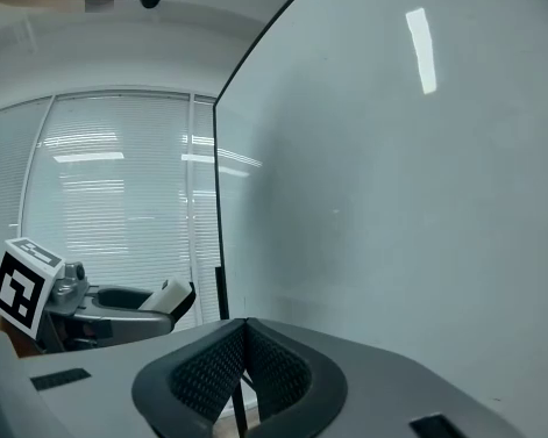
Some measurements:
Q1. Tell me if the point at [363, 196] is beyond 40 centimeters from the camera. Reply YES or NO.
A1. NO

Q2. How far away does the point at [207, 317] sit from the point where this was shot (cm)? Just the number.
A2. 92.2

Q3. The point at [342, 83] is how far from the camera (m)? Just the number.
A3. 0.201

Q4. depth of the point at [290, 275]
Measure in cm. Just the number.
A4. 27.9

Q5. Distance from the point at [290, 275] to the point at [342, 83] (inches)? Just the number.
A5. 11.6

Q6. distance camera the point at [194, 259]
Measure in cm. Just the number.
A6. 94.3

